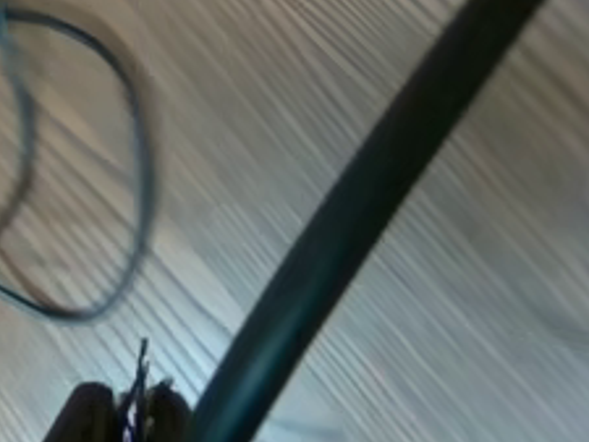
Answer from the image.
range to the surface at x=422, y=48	30.3 centimetres
